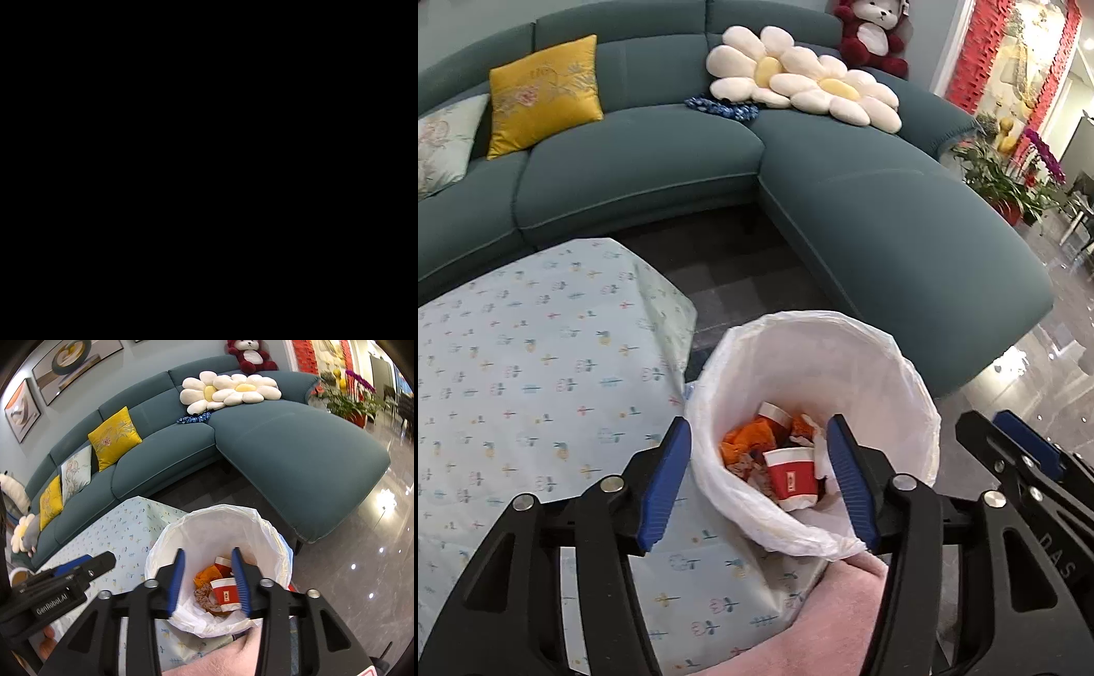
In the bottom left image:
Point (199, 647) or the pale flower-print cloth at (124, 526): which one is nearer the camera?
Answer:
point (199, 647)
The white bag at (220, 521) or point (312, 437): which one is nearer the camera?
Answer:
white bag at (220, 521)
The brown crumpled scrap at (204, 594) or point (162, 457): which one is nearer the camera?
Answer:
brown crumpled scrap at (204, 594)
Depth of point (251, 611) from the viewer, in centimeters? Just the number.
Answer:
6.4
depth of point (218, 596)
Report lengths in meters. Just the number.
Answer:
0.363
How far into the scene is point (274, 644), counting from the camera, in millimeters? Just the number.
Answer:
40
